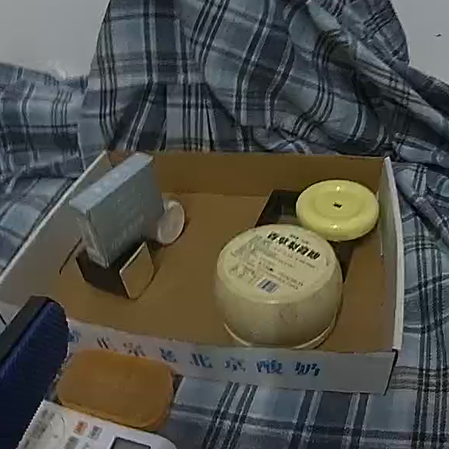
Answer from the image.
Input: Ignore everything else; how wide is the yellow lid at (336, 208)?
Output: The yellow lid at (336, 208) is roughly 5.7 centimetres across.
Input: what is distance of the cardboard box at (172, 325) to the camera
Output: Relative to the camera, the cardboard box at (172, 325) sits at a depth of 28.6 centimetres.
